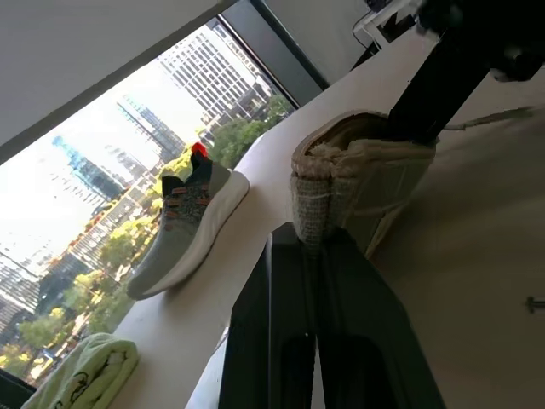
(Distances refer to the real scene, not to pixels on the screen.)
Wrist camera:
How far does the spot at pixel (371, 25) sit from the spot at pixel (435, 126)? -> 109.2 centimetres
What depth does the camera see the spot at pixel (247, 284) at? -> 7.3 centimetres
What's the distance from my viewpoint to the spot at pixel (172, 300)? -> 46.6 centimetres
